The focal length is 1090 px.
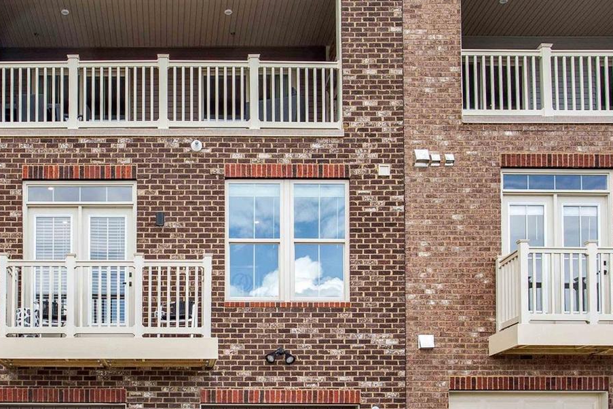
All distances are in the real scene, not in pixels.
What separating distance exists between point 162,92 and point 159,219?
1825 mm

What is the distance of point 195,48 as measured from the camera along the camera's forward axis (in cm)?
1823

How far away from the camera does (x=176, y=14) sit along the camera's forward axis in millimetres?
16760

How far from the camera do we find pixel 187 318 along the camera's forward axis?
14.5 meters

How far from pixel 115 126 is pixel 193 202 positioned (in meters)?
1.51

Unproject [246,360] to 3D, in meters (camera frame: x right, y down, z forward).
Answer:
(-0.82, 2.11, 14.87)

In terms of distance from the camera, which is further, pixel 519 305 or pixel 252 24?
pixel 252 24

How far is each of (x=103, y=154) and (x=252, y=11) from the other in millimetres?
3458

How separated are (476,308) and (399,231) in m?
1.47

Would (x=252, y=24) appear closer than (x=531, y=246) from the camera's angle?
No

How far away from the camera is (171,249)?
1496 cm

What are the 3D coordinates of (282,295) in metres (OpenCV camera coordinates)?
(-0.34, 1.24, 15.12)

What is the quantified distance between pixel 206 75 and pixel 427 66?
318 centimetres

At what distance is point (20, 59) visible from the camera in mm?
18042

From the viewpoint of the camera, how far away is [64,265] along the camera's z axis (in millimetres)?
13690

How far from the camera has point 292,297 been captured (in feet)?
49.7

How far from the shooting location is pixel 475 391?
15192mm

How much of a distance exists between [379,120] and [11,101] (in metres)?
5.18

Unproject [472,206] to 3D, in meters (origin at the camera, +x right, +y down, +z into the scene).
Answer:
(2.26, 0.02, 15.45)

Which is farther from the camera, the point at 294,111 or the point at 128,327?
the point at 294,111

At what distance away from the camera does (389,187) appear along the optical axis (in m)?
15.3
